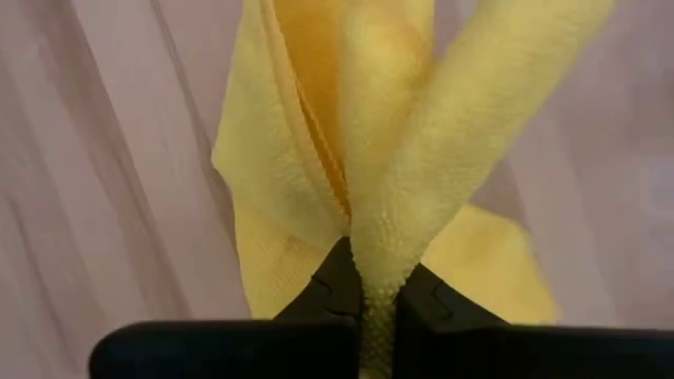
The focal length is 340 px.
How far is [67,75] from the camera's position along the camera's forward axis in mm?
201

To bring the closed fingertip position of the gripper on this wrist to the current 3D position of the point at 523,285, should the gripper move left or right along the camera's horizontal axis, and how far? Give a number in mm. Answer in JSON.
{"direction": "right", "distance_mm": 115}

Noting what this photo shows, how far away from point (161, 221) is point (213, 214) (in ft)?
0.101

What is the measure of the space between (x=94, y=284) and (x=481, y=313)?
225 mm

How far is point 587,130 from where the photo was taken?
0.248 metres

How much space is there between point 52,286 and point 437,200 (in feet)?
0.757

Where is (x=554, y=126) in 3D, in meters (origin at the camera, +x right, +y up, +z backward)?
(0.155, 0.047, -0.244)

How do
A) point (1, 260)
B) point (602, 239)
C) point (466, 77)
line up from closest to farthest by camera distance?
point (466, 77) → point (1, 260) → point (602, 239)

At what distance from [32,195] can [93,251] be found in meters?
0.047

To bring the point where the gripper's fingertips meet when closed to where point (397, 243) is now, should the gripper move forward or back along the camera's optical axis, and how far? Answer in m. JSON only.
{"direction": "back", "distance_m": 0.028}

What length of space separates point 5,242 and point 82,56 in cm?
11.7

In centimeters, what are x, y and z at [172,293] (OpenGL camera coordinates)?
(-10.2, -6.2, -20.9)

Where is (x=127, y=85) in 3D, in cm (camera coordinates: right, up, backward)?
(-12.8, 6.4, -20.5)

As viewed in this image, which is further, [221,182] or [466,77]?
[221,182]

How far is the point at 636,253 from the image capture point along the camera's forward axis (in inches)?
10.00

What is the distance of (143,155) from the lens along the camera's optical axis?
0.207m

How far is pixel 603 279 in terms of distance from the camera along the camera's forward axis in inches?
9.84

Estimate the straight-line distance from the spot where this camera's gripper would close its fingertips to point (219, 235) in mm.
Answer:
134

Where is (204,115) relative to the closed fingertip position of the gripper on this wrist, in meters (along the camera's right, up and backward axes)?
(-0.094, 0.066, -0.102)

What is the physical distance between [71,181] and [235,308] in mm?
124

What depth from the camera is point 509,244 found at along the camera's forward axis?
0.233m

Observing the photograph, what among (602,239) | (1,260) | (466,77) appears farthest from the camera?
(602,239)

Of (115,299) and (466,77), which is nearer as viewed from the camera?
(466,77)

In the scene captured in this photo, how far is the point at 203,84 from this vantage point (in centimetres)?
21.1

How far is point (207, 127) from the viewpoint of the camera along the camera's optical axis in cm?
21.2

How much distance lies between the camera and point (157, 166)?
0.208 metres
